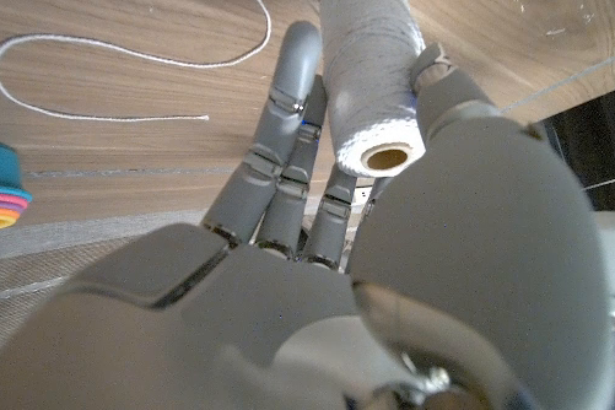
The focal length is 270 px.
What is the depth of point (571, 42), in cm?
29.6
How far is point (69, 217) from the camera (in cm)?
43.6
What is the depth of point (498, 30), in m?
0.245
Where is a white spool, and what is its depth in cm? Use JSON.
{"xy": [372, 39], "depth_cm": 11.3}
